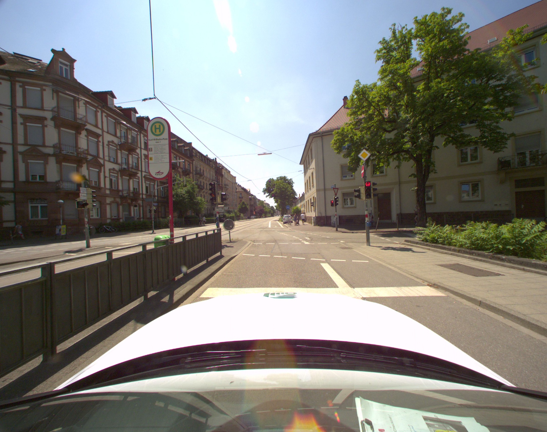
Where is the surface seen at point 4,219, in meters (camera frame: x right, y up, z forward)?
(-25.76, -0.48, 19.36)

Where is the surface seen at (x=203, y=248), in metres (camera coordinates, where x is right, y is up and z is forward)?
(-2.22, -0.99, 6.13)

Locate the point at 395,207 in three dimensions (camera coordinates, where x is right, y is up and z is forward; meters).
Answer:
(11.58, 0.74, 20.07)

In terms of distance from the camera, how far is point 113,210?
2704cm

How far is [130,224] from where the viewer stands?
26083 mm

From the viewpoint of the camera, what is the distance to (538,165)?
45.4ft

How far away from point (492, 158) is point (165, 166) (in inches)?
891

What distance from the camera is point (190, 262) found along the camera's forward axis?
5258 mm

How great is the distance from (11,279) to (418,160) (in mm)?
21456

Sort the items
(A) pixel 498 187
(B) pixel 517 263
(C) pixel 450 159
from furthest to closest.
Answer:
(C) pixel 450 159
(A) pixel 498 187
(B) pixel 517 263

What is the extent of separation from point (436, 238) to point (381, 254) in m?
2.62

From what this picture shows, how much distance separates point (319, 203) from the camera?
23164 millimetres

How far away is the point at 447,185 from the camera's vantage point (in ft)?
58.2

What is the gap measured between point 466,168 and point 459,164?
59cm

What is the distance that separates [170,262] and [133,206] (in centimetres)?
3265

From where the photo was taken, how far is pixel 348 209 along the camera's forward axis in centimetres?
2203

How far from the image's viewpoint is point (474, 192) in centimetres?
1710

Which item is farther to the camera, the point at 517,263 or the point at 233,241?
the point at 233,241

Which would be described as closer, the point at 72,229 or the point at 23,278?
the point at 23,278

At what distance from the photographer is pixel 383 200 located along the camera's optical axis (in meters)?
21.2

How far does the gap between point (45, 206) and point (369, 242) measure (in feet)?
98.2

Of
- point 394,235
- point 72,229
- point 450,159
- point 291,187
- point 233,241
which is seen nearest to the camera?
point 233,241

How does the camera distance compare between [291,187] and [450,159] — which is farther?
[291,187]
